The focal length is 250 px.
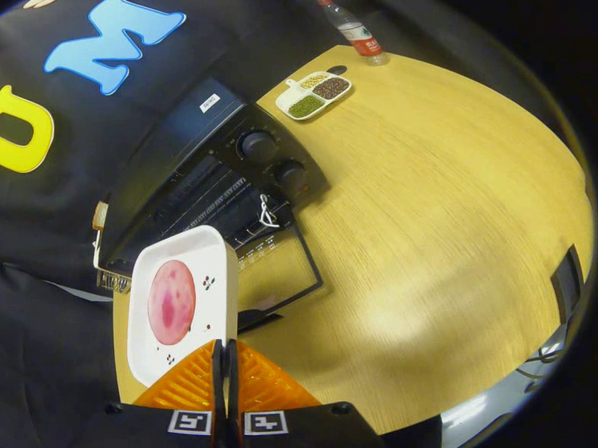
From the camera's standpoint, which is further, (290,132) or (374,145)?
(374,145)

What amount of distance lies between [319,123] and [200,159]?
312 millimetres

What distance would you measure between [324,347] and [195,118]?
362mm

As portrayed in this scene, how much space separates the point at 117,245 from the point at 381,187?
1.233 feet

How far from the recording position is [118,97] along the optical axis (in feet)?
1.401

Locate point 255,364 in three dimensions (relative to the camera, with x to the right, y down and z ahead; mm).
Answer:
(-17, 81, 103)

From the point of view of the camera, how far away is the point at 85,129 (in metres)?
0.425

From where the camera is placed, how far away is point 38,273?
0.551 meters

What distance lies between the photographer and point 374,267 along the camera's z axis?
11.00 inches

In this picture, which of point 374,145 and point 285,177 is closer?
point 285,177

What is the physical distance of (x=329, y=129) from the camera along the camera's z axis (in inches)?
17.18

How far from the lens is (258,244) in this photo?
39.4 cm

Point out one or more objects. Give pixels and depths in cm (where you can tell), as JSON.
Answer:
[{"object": "white three-part dish", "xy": [313, 94], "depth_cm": 48.5}, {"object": "black toaster oven", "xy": [226, 168]}, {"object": "plastic bottle", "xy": [358, 34]}, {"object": "wooden table", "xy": [424, 214], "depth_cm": 27.1}, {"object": "wire rack", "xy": [204, 196]}, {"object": "white square plate", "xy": [211, 256]}]

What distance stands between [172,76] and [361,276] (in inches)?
26.43

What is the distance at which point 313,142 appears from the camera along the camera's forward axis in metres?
0.445

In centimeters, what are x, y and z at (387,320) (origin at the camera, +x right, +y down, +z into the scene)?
(10.4, 11.5, 23.7)

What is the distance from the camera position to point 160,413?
4.6 cm

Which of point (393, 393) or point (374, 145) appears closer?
point (393, 393)
